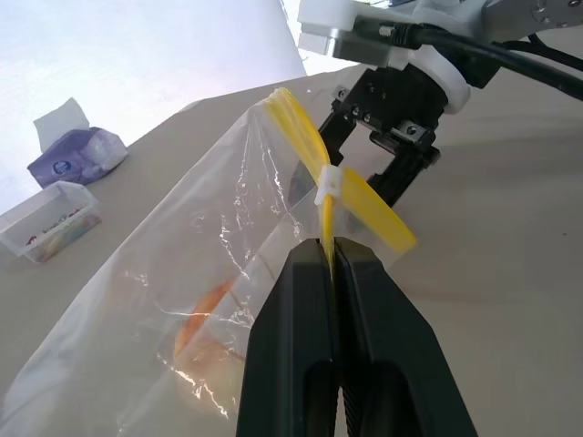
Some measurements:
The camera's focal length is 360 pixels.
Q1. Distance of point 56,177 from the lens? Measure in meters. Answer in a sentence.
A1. From the viewpoint of this photo, point 56,177 is 0.743 meters away.

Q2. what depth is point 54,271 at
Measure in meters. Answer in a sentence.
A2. The estimated depth of point 54,271 from the camera is 0.459 meters.

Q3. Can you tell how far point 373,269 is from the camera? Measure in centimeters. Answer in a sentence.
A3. The estimated depth of point 373,269 from the camera is 7.5 centimeters.

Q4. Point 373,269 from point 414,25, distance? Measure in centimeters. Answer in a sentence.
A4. The 3D distance between point 373,269 and point 414,25 comes to 16.0 centimeters.

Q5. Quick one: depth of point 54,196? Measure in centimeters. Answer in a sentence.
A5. The distance from the camera to point 54,196 is 60.3 centimeters.

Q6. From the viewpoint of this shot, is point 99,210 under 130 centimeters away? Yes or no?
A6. yes

